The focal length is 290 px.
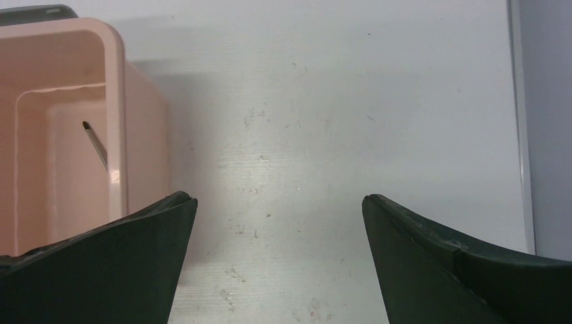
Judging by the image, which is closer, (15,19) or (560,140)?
(15,19)

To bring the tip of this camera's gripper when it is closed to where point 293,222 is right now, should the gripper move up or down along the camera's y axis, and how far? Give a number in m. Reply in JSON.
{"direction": "down", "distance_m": 0.057}

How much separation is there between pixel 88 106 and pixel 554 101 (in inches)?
23.08

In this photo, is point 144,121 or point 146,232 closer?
point 146,232

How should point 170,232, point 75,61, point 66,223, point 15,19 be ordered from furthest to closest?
point 66,223 > point 75,61 > point 15,19 > point 170,232

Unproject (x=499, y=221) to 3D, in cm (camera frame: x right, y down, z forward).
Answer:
(26.2, 7.2, 35.1)

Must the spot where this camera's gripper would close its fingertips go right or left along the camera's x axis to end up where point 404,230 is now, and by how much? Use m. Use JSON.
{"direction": "right", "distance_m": 0.045}

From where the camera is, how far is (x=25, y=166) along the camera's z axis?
360mm

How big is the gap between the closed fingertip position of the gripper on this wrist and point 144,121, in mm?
211

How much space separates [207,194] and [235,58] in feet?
0.594

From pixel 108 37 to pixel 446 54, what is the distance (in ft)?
1.239

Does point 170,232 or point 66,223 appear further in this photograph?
point 66,223

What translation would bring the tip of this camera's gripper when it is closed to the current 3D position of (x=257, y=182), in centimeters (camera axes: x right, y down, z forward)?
(-3.0, 0.8, 22.3)

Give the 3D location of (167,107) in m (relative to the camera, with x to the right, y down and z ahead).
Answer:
(-0.154, -0.071, 0.386)

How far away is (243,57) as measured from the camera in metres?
0.385

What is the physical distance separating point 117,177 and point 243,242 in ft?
0.589

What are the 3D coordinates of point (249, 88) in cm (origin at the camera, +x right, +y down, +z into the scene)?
(-4.4, -9.6, 38.1)

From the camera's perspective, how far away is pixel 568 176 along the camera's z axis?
1.070 feet

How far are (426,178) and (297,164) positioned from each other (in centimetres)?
16.0

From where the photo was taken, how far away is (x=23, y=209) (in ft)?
1.163

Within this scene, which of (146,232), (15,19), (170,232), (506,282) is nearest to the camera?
(506,282)

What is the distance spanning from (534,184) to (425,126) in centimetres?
15.4

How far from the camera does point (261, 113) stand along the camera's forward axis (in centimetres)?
37.8

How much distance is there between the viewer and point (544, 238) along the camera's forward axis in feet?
1.140

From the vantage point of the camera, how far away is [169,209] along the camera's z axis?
0.119m

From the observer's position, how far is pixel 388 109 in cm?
36.8

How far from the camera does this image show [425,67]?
14.53 inches
